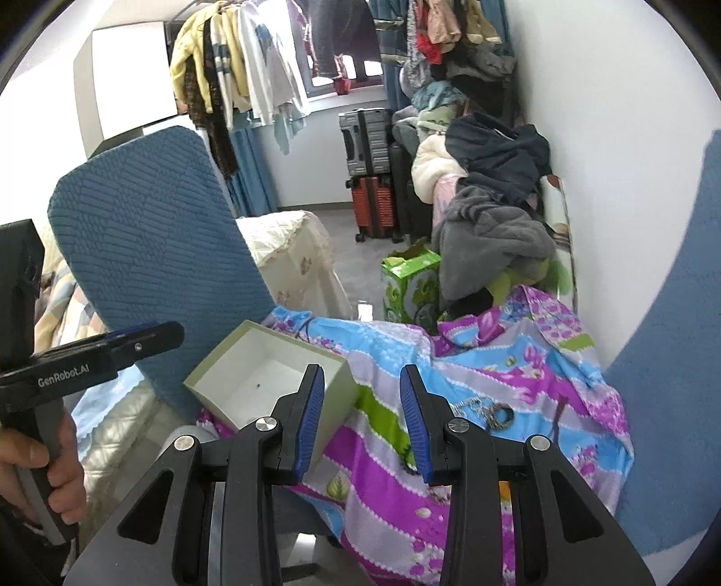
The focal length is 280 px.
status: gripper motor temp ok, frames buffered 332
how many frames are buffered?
332 frames are buffered.

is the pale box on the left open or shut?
It's open at the top.

From where this photo was taken, how far away is the spot at pixel (437, 468) in centimeters? Number only.
6.3

the cloth @ (518, 361) vs the spot at pixel (128, 347), which is further away
cloth @ (518, 361)

How far away does the spot at pixel (285, 90) sit from the point where this was shot in centimeters? Number only.
111.7

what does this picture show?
A gripper's view of a messy room, with small items on a bright patterned cloth and lots of clothes hanging and piled up behind.

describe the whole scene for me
A cluttered bedroom seen past two dark gripper fingers, with a colourful patterned cloth spread out in front holding an open pale box and some small items. Clothes hang near the window and more are heaped on the right, with suitcases standing at the back. A hand holding a black device marked GenRobot.AI shows at the left edge.

